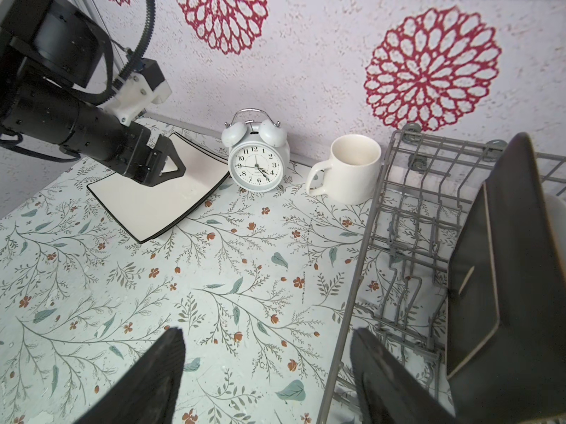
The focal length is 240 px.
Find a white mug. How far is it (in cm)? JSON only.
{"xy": [352, 178], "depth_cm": 38.9}
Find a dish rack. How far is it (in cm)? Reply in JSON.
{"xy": [434, 171], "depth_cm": 42.5}
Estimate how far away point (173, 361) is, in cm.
8.8
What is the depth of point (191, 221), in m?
0.451
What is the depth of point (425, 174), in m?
0.433
